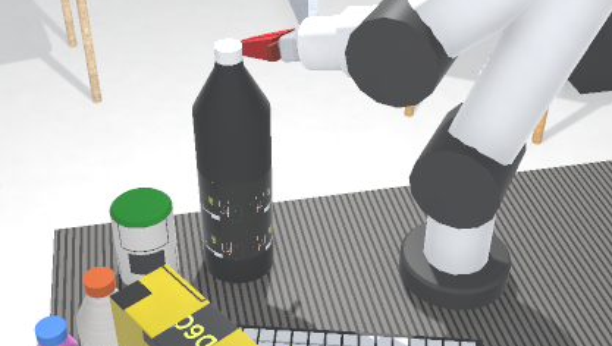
What's the camera's distance to the can at (144, 233)? Use cm. Reply in plain English. -> I'd estimate 98.7 cm.
Next, the distance between the bottle at (102, 343) and the can at (144, 233). Use cm. Reply in plain English. -> 18.4 cm or so.
camera to the point at (168, 335) distance pls
Use cm. Reply in plain English. -> Maybe 63.1 cm.
what is distance of the bottle at (102, 343) to the camera
Use cm. Reply in plain English. -> Looks like 83.1 cm.
Which is at less depth: the point at (187, 43) or the point at (457, 321)? Reply in plain English. -> That's the point at (457, 321).
What's the z-distance of the point at (443, 299) from the camera? Use cm. Reply in plain English. -> Somewhere near 101.3 cm.
Not the pixel distance, the real one: how far is the point at (443, 299) from the point at (237, 197)? Use cm. Reply in plain English. -> ~27.6 cm
